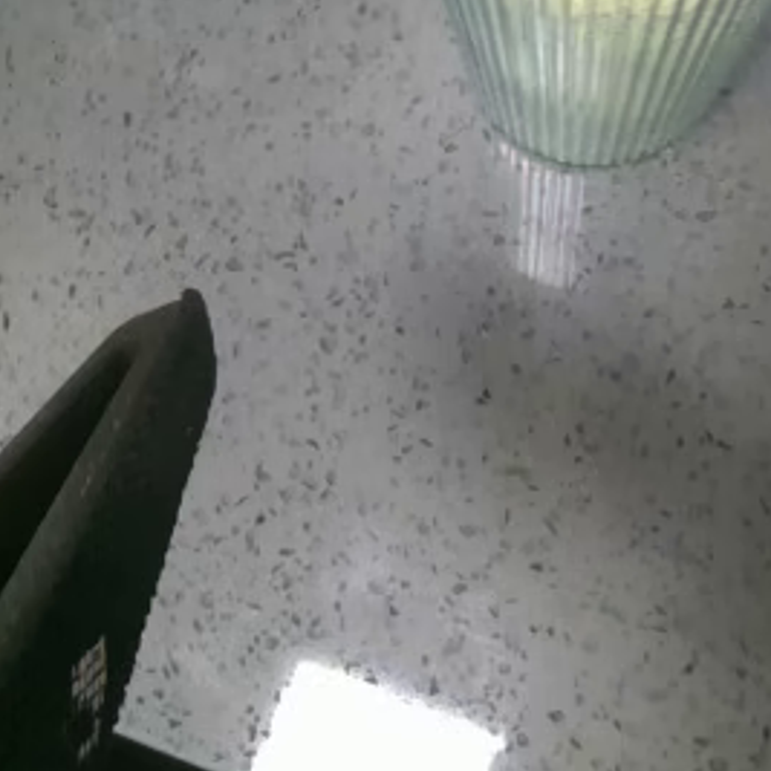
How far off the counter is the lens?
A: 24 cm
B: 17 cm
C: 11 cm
A: 24 cm
